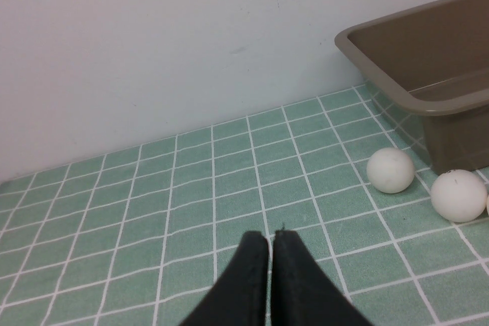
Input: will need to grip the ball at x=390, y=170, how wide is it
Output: 3.9 centimetres.
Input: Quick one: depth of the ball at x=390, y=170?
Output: 37.9 centimetres.
